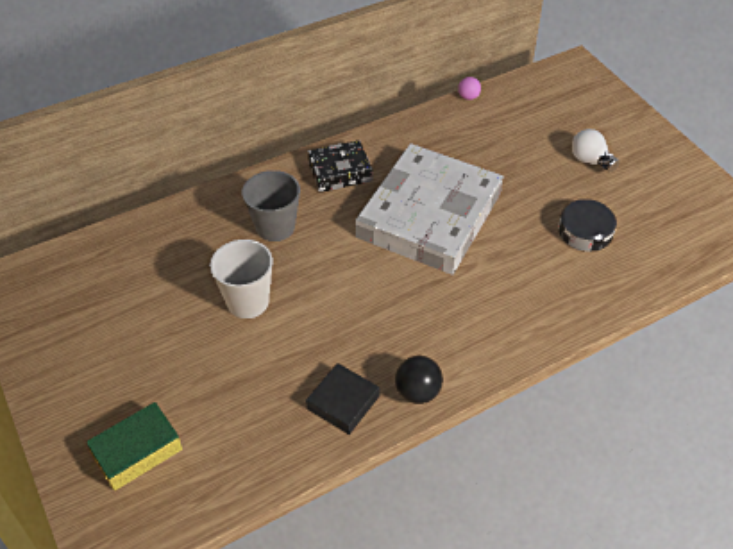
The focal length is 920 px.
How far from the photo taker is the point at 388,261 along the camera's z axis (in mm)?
1381

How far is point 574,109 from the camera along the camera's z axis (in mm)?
1598

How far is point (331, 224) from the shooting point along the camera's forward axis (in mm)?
1430

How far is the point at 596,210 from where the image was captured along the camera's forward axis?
4.587 ft

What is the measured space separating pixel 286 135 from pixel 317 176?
10.99 inches

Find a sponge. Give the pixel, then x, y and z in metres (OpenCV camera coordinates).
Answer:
(134,446), at (-0.282, 0.209, 1.151)

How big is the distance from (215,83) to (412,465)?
97.6 cm

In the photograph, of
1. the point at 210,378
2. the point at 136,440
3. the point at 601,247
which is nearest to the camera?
the point at 136,440

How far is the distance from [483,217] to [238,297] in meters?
0.402

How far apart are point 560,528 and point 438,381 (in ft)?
3.045

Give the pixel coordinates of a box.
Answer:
(340, 165)

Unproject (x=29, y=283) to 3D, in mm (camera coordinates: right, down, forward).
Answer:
(-487, 12, 1360)

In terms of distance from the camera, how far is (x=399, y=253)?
54.59 inches

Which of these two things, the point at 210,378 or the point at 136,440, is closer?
the point at 136,440

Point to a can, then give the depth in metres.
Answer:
[587, 224], 1.379 metres

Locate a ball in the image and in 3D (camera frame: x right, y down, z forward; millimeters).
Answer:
(419, 380), at (67, 134, 1181)

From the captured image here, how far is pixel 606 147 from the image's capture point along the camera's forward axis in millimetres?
1481

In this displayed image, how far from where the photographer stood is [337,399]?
1.203 m

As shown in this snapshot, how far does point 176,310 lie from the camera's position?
132.7 cm

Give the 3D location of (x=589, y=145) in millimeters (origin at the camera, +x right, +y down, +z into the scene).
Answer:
(360, -208, 1472)
